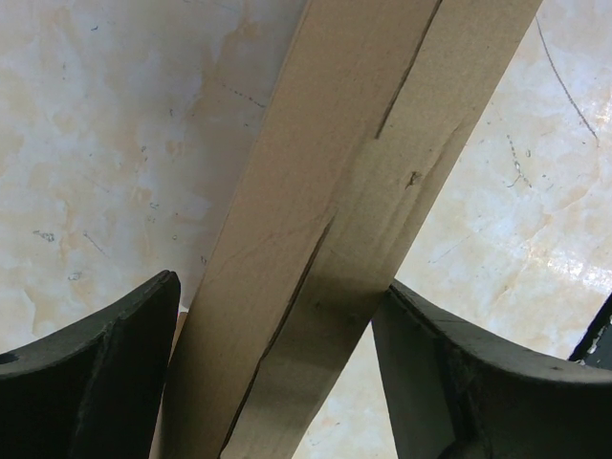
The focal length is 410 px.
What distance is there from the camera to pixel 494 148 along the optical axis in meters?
0.218

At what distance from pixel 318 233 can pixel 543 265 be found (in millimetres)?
184

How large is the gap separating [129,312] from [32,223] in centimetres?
13.4

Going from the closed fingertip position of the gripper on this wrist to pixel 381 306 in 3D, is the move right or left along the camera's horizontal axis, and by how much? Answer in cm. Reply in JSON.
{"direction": "right", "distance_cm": 3.6}

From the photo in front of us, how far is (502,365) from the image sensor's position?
2.90 inches

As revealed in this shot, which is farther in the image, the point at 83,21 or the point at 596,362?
the point at 596,362

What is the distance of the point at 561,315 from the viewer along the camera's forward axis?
0.256m

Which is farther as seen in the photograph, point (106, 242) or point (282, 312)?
point (106, 242)

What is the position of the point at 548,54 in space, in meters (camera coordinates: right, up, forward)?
(0.117, 0.085, 0.208)

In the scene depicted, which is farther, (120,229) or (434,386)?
(120,229)

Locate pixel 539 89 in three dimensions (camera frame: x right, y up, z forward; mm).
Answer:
(115, 69, 212)

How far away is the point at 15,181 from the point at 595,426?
226 millimetres

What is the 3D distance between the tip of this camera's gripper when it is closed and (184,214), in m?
0.080

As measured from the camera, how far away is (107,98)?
0.601 feet

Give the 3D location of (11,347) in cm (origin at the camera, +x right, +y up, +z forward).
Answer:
(-16.1, -6.5, 21.2)

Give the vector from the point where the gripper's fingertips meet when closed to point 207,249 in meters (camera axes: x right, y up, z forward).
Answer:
(-0.040, 0.009, 0.063)

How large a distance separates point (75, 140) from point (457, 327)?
181 mm

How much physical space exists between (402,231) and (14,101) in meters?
0.180

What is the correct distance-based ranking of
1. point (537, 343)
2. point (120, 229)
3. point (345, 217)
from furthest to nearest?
point (537, 343), point (120, 229), point (345, 217)

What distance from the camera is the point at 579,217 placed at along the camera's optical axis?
0.779 ft

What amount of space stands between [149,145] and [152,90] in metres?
0.026

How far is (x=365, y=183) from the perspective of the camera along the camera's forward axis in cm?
11.3

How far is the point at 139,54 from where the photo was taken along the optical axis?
0.180 metres

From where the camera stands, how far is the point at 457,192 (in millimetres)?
223

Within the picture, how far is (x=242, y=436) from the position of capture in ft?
0.437

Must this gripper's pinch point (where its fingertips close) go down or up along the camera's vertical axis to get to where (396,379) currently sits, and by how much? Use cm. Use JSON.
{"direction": "down", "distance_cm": 2.4}

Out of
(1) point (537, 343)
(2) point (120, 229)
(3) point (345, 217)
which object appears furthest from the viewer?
(1) point (537, 343)
